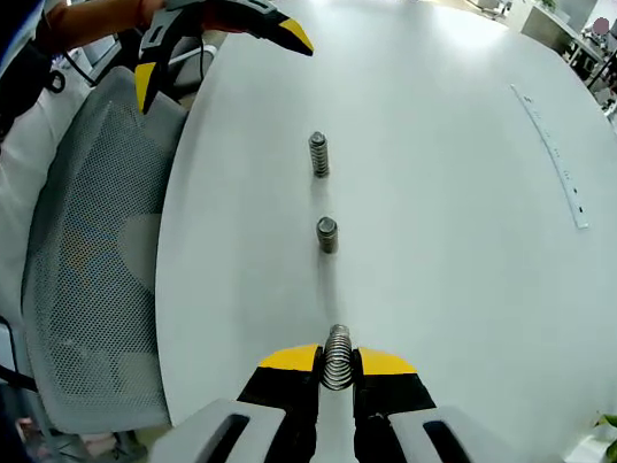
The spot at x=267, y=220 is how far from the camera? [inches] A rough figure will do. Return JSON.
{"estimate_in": 10}

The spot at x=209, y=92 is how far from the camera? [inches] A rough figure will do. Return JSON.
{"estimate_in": 13}

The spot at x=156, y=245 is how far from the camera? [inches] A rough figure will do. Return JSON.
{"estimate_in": 11}

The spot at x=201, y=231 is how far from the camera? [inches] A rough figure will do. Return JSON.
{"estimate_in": 10}

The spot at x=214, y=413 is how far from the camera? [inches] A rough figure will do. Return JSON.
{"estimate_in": 2}

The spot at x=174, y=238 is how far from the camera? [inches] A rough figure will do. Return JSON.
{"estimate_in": 10}

